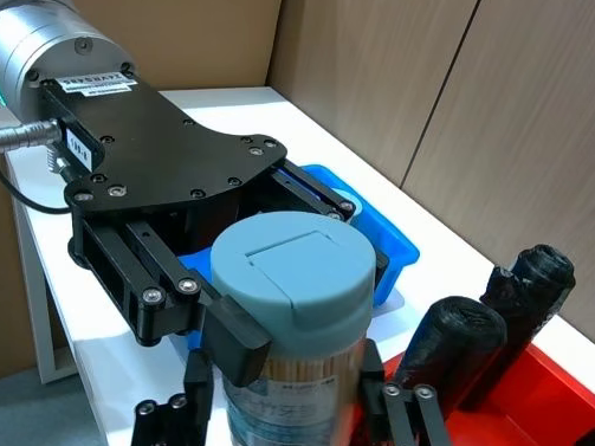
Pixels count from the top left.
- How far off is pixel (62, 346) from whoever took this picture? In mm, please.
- 995 millimeters
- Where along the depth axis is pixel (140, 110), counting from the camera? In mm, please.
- 182 millimeters
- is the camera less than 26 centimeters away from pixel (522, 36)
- no
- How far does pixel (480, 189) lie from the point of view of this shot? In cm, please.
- 60.8 centimeters
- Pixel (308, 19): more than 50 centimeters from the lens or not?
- yes
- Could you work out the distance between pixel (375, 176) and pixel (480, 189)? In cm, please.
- 16.7 centimeters
